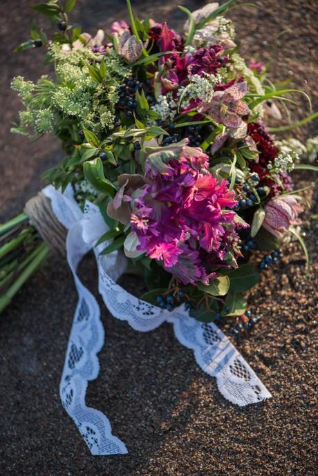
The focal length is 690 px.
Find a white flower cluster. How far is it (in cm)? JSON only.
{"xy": [198, 89], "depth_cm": 60.4}
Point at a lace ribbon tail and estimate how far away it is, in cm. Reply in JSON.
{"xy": [218, 359], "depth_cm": 72.8}
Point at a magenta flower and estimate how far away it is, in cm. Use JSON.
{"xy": [181, 214], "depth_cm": 58.5}
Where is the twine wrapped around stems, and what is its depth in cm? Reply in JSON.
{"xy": [46, 223], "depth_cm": 74.9}
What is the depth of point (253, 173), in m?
0.650
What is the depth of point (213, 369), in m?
0.726
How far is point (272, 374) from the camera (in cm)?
72.6
